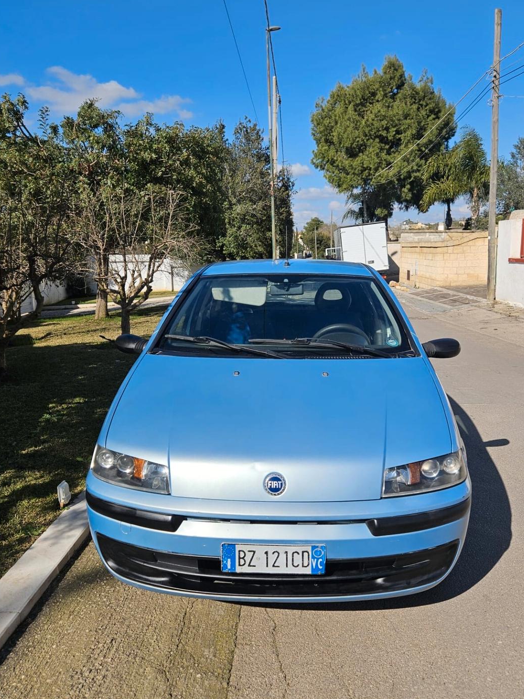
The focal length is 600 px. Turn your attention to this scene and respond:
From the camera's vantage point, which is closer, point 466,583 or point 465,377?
point 466,583

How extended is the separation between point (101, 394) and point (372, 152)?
38.5 metres

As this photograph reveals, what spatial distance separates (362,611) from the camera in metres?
2.90

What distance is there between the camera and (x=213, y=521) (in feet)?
7.94

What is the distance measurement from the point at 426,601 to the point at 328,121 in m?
45.7

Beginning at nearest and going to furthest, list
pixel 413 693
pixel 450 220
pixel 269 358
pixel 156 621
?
pixel 413 693
pixel 156 621
pixel 269 358
pixel 450 220

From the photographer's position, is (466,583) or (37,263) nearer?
(466,583)

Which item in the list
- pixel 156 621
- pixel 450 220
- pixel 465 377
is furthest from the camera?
pixel 450 220

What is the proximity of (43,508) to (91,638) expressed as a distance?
1558mm

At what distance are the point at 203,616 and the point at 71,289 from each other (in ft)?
97.0

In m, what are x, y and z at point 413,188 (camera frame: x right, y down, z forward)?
(10.73, -11.41, 42.69)

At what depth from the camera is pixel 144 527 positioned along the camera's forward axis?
8.19 ft

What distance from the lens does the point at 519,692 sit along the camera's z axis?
2.33 meters

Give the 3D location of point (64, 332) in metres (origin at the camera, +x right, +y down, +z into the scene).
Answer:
(-4.98, -0.43, 15.36)

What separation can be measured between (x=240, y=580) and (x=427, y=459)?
93 cm

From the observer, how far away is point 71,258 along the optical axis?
10882mm

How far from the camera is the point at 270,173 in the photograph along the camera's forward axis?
43478mm

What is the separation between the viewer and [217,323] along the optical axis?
12.8 ft

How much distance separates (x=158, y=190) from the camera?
15.1 metres

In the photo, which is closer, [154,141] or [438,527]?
[438,527]

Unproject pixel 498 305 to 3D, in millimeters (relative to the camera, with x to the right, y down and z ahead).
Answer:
(7019, -1300, 17752)

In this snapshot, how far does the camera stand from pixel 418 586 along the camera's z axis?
255 cm

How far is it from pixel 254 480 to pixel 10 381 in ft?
22.7
